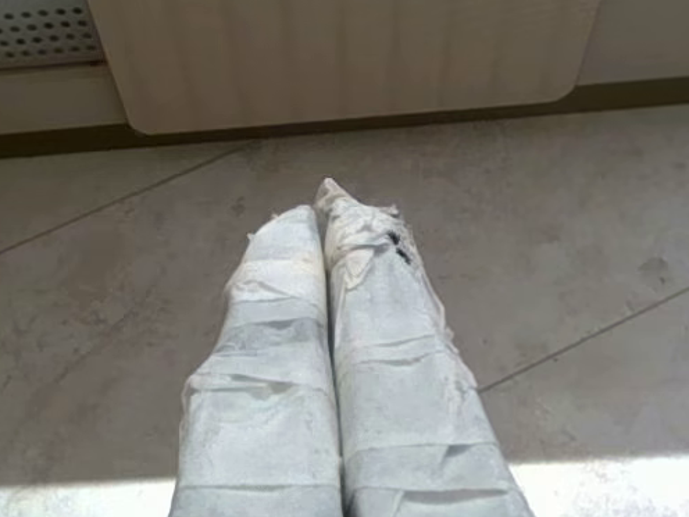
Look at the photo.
Could you estimate how far the spot at pixel (525,420) is from the camera? In cm, please.
About 75.4 cm.

The spot at pixel (299,139) is how far from the camera? In cm, please.
I'd estimate 91.4 cm.

What's the z-distance of the spot at pixel (529,355) from the camera? In cm, please.
Looks like 78.5 cm.

Find how much deeper the spot at pixel (196,211) is than the spot at pixel (22,495) in this image. In cm, please.
I'd say 14.4 cm.

Give me the depth of the spot at pixel (541,288). In cm, please.
The depth is 81.8 cm.

how far between the spot at pixel (529,355) and the spot at pixel (196,211)
In cm, please.
I'd say 34.2 cm.

